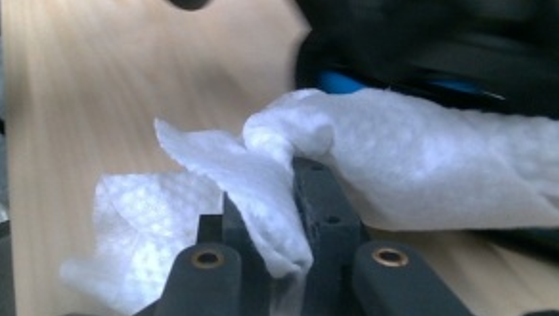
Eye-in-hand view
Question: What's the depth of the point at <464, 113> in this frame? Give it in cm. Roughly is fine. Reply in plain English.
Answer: Roughly 9 centimeters.

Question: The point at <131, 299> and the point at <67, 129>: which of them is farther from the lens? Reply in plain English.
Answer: My answer is the point at <67, 129>.

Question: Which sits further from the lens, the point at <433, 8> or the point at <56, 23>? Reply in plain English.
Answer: The point at <56, 23>.

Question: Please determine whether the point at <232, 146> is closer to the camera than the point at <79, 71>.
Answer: yes

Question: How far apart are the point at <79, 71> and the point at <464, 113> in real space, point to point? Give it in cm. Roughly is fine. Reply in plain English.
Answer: That's roughly 17 centimeters.

